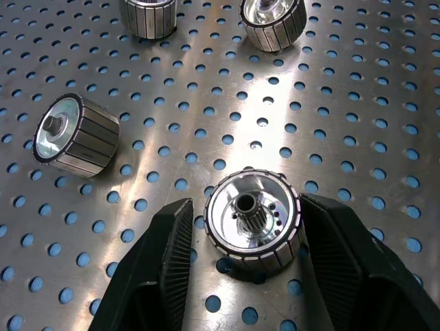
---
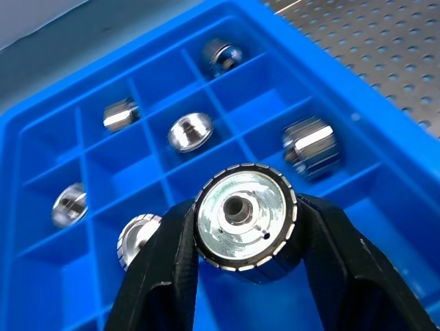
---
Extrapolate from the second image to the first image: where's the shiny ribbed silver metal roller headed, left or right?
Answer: left
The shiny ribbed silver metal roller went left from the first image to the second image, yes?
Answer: no
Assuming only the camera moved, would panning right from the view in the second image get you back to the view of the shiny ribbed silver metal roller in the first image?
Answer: yes
